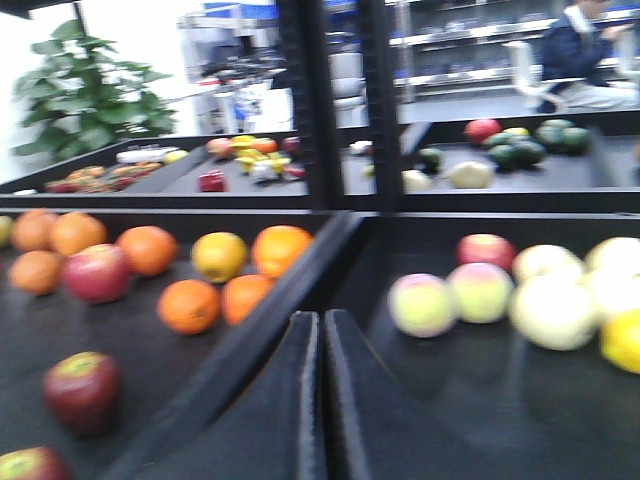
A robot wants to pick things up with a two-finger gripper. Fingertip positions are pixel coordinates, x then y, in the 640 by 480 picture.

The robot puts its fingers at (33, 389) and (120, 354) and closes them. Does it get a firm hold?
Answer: No

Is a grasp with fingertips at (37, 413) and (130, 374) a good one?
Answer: Yes

